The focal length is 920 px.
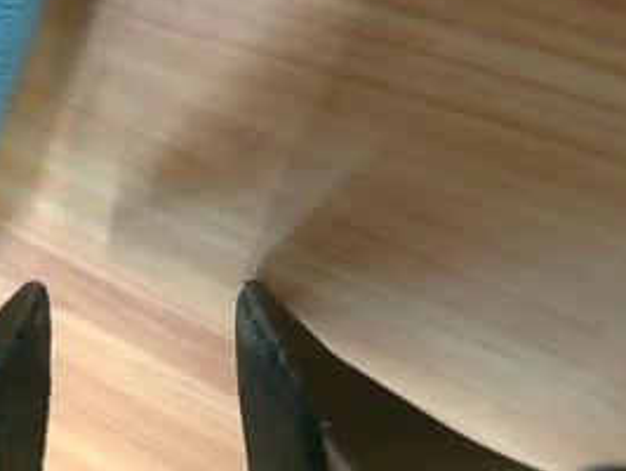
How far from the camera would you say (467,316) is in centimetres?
13.8

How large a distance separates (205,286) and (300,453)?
0.213 ft

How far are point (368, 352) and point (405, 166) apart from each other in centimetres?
3.6

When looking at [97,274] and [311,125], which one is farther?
[97,274]

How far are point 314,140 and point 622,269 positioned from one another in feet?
0.140

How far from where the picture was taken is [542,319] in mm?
133

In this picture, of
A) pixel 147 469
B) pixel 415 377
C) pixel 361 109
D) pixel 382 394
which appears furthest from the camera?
pixel 147 469

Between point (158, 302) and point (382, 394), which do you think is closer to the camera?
point (382, 394)

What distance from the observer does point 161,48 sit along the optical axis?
0.127 metres

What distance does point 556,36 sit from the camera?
10.8cm

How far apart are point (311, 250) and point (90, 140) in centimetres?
3.9

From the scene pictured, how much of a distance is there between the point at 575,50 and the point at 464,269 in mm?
36

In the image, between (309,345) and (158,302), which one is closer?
(309,345)

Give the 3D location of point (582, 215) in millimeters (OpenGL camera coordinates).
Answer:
(33, 3, -121)

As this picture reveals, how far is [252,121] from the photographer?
13.0 cm

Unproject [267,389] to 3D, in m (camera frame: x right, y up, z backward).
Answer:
(-0.006, -0.019, -0.116)

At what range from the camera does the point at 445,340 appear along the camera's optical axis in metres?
0.142

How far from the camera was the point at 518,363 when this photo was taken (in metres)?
0.140

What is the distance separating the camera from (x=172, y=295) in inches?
6.20

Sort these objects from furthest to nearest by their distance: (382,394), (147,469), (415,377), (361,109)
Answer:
1. (147,469)
2. (415,377)
3. (361,109)
4. (382,394)

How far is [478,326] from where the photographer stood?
0.138 m

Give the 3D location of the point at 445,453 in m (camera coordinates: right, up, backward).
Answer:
(0.011, -0.019, -0.086)

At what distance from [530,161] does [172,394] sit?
8.6 centimetres
